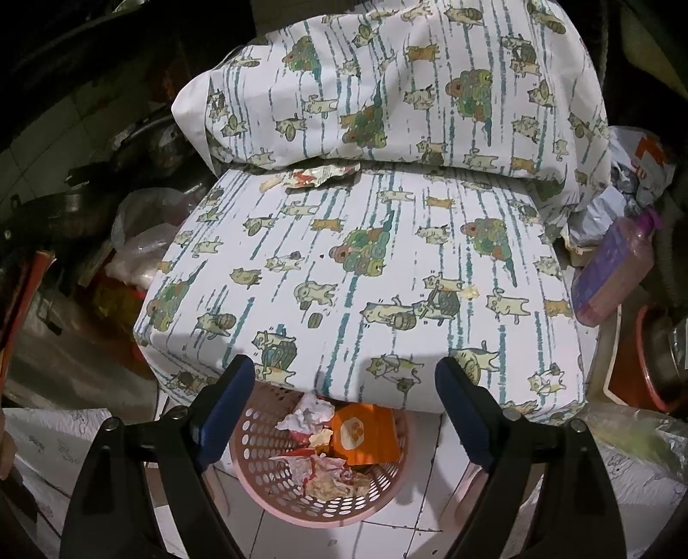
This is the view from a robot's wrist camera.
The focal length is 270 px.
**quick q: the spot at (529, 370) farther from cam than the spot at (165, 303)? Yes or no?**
No

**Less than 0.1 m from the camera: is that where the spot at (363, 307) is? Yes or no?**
No

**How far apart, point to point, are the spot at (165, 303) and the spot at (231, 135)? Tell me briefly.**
Estimated: 0.300 m.

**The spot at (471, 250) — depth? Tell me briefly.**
0.283 m or so.

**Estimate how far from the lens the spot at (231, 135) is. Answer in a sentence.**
I'd estimate 0.375 m.

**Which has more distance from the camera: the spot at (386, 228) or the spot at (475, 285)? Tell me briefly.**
Probably the spot at (386, 228).

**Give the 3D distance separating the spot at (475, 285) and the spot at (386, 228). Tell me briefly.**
Just about 0.128 m.

